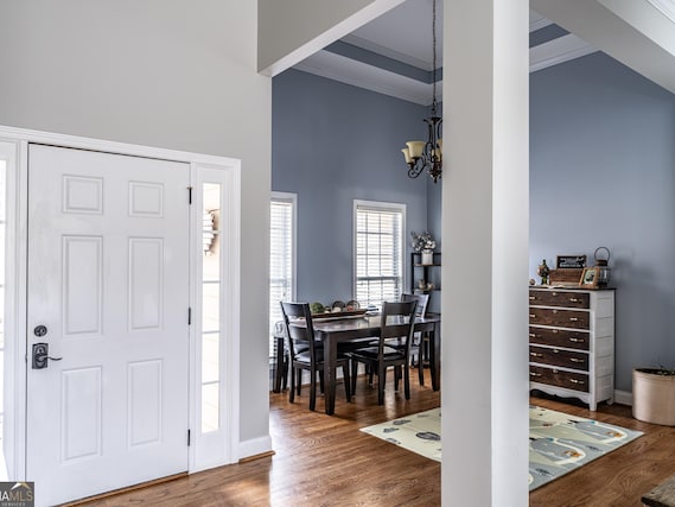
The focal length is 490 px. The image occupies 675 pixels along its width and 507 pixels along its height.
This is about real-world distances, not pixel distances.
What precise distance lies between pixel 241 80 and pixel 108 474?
8.94 ft

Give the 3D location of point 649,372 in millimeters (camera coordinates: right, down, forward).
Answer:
(2920, 1110, 4602)

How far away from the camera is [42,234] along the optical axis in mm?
2785

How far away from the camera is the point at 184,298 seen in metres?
3.28

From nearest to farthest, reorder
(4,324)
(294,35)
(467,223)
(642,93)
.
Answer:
(467,223) → (4,324) → (294,35) → (642,93)

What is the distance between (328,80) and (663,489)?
17.1ft

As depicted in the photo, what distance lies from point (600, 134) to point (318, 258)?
132 inches

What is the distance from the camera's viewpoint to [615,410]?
477 centimetres

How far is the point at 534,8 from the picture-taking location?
9.03ft

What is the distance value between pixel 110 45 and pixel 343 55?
10.0ft

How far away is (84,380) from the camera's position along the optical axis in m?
2.91

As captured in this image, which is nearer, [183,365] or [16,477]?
[16,477]

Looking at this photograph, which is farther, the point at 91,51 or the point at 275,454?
the point at 275,454

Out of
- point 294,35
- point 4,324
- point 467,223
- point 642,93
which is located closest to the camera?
point 467,223

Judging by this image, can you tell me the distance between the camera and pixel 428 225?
711cm

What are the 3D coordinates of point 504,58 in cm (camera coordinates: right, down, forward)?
(66, -76, 193)

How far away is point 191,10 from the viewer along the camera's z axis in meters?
3.29

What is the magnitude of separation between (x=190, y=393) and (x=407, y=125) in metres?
4.91

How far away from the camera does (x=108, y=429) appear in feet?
9.80

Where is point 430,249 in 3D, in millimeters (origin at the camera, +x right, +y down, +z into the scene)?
(1286, -49, 6834)

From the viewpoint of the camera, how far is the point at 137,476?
309 centimetres

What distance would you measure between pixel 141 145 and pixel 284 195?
2511 millimetres

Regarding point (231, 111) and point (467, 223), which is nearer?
point (467, 223)
